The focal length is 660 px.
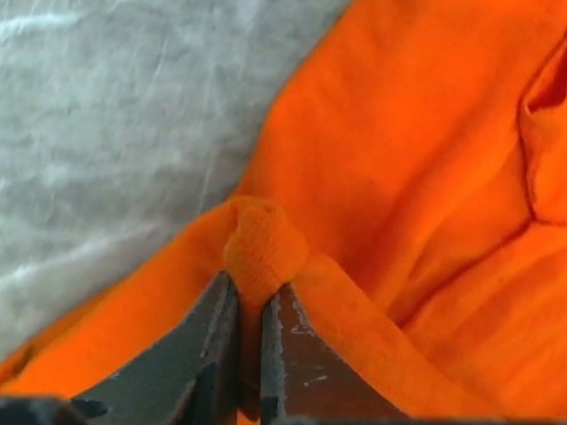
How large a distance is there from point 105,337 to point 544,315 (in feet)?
0.582

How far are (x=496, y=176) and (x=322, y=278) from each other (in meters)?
0.109

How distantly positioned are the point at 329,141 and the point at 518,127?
66mm

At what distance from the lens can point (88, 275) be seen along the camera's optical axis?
8.37 inches

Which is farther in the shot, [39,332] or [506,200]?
[506,200]

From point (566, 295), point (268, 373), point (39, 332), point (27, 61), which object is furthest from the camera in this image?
point (566, 295)

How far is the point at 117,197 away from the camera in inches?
8.10

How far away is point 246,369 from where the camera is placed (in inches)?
4.67

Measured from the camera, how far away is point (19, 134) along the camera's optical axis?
190mm

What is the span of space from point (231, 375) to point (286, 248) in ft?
0.134

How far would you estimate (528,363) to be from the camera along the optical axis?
0.919 feet

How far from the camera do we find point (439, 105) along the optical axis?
218mm

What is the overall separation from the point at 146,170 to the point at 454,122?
0.335ft

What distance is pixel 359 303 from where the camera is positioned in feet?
0.523

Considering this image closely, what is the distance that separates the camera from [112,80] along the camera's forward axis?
0.192m

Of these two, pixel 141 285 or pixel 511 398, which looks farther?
pixel 511 398

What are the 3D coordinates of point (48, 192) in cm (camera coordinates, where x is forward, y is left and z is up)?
(19.9, 7.1, 0.6)

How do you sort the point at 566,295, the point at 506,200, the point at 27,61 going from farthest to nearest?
the point at 566,295 → the point at 506,200 → the point at 27,61

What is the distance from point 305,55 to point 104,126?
0.065 m

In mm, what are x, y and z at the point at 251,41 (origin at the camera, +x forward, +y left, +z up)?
(199, 10, 51)

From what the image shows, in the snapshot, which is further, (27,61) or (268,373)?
(27,61)

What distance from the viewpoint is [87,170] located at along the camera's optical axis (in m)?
0.199

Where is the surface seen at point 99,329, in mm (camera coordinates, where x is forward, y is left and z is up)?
(185, 52, -33)
